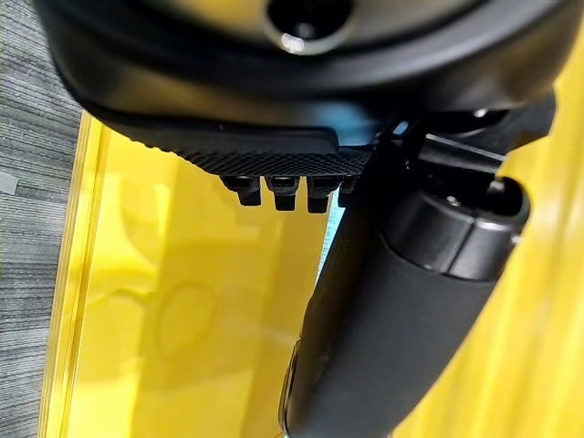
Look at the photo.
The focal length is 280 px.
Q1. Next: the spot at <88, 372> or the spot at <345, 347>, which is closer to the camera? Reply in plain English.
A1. The spot at <345, 347> is nearer the lens.

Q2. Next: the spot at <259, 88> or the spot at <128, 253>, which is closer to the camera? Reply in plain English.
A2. The spot at <259, 88> is nearer the lens.

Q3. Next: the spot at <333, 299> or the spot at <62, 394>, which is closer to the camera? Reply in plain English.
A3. The spot at <333, 299> is nearer the lens.

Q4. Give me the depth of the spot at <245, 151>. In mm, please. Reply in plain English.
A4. 73 mm from the camera.

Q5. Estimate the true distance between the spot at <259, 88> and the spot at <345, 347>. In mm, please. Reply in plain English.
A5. I'd say 61 mm.

